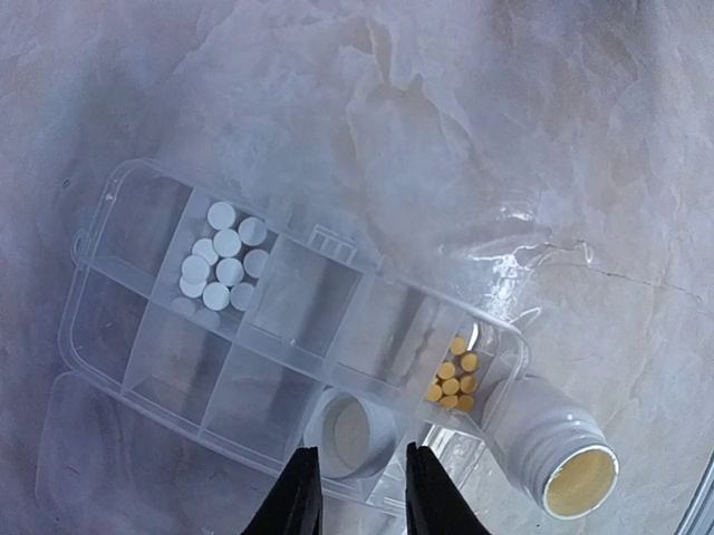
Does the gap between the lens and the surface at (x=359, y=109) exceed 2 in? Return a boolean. true
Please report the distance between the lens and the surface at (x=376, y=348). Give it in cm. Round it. 12
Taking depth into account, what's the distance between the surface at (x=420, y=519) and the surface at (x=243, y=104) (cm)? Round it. 12
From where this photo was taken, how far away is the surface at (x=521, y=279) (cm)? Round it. 12
